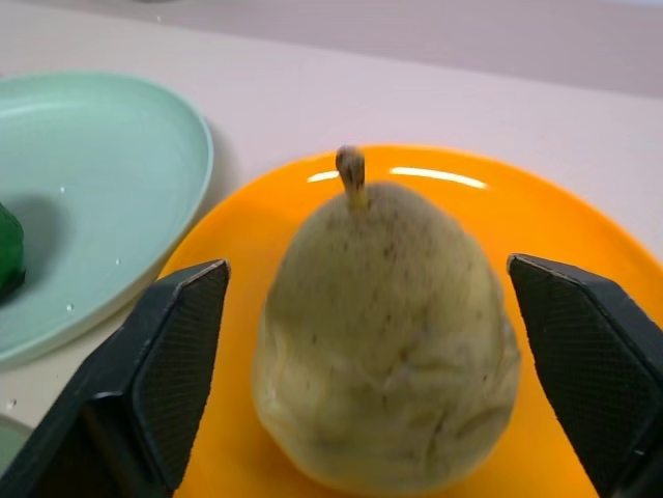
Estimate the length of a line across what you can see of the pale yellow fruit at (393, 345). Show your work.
Physical span ≈ 6.8 cm
Opposite edges: (273, 280), (513, 410)
Apparent span = sqrt((513 - 273)^2 + (410 - 280)^2) = 273 px
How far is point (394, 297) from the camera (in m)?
0.085
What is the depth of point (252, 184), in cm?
19.2
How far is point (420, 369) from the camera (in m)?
0.085
